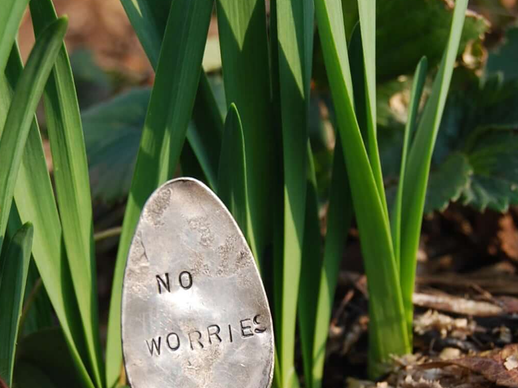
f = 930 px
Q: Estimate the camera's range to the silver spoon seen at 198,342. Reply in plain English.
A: That's 9.7 in.
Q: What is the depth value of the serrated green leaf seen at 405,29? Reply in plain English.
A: Maybe 13.5 in.
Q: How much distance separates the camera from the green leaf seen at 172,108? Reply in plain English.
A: That's 10.6 in.
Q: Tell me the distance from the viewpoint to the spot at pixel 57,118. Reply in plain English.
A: 10.6 in.
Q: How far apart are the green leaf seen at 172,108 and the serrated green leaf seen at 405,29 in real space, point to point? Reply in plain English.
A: Somewhere around 4.6 in.
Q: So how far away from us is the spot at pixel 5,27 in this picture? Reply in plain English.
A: Depth: 9.1 in.
